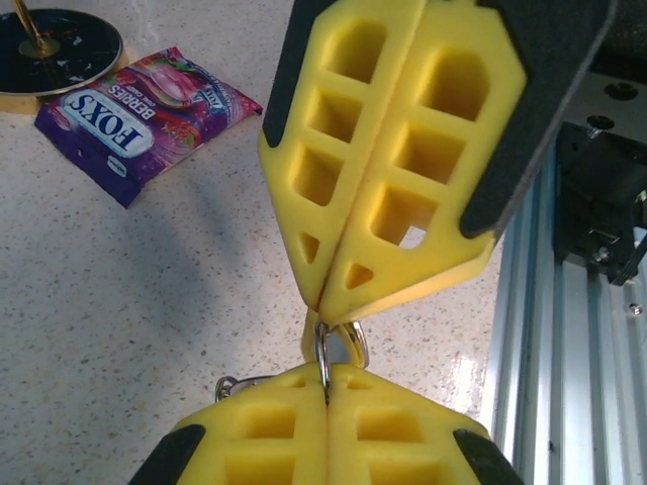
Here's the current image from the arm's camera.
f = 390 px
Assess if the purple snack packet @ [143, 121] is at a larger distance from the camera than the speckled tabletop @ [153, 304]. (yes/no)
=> yes
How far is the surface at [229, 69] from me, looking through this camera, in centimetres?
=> 44.2 cm
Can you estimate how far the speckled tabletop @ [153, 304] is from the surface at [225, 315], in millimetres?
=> 52 mm
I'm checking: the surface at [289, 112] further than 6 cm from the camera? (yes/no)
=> yes
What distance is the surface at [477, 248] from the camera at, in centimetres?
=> 6.4 cm
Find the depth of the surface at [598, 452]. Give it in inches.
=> 10.2 in
